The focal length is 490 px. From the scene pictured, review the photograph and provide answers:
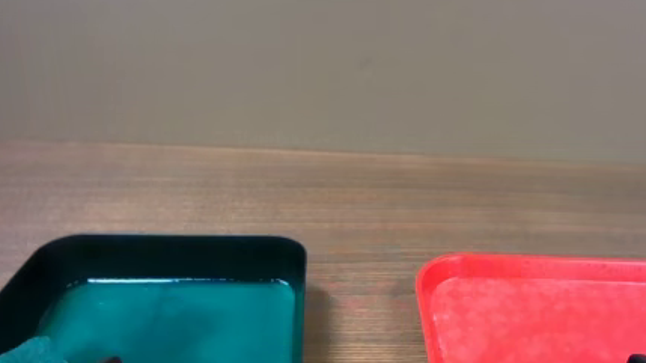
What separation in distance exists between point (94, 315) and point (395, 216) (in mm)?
270

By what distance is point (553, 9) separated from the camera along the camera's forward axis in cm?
52.4

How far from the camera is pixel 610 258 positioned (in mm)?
418

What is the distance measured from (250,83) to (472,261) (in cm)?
33.1

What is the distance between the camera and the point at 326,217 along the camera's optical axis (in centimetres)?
47.4

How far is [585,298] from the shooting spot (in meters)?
0.364

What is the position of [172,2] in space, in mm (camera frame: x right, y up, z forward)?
(-156, 187, 544)

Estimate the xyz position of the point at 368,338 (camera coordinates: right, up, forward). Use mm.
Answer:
(32, -109, 333)

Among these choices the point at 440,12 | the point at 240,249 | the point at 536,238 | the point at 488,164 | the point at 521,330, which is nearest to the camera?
the point at 521,330

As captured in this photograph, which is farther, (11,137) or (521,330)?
(11,137)

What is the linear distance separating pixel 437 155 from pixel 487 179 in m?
0.079

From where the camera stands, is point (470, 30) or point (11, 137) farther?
point (11, 137)

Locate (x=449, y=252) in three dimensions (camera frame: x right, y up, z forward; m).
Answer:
(0.114, -0.063, 0.425)

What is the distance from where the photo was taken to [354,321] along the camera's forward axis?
347 millimetres

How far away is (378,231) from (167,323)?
20.0cm

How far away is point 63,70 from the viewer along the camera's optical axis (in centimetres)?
58.3

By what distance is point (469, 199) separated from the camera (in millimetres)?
512

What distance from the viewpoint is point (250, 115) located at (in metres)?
0.597

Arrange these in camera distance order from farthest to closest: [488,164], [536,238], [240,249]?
[488,164] > [536,238] > [240,249]

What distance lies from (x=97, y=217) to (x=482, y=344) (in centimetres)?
35.5

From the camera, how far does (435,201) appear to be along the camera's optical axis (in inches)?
19.94

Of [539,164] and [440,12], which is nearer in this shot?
[440,12]

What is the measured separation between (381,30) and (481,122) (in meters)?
0.165
